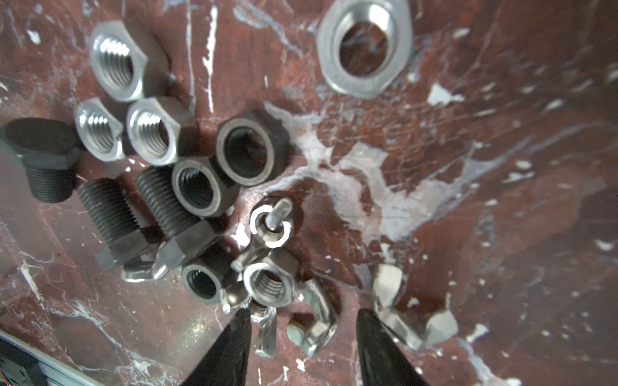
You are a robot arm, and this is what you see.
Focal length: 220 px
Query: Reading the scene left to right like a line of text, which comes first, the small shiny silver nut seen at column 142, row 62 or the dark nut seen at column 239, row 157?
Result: The small shiny silver nut.
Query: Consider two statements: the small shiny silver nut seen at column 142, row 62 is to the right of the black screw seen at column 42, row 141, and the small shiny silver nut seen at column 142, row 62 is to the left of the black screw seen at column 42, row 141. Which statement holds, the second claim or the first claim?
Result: The first claim.
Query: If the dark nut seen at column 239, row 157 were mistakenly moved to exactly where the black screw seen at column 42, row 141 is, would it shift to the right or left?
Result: Left.
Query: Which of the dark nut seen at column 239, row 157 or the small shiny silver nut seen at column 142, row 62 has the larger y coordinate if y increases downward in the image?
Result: The dark nut.
